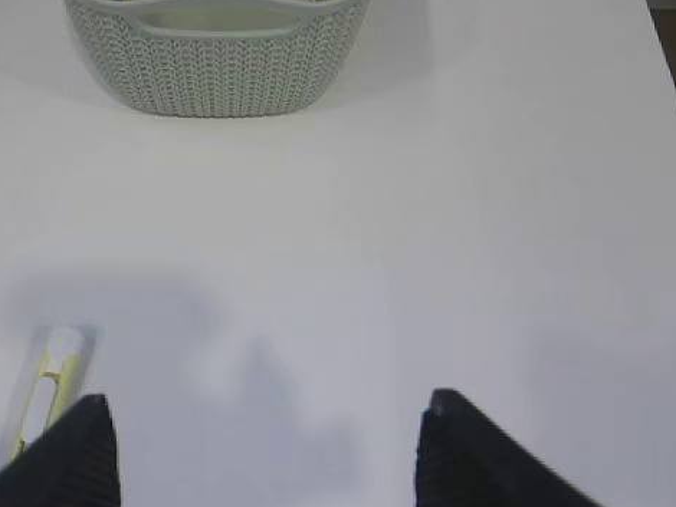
Query: Tell me the sideways distance I'd have to cover to line up with the basket near (164, 68). A rough figure will do.
Result: Left: 0.04 m
Query: From what the wrist cam shows, up or down to be dead-on the basket near (164, 68)?
Result: Up
Query: Quick check: fingertips to the basket near (164, 68), along the approach axis, how far? A rough figure will do.
Result: 0.25 m
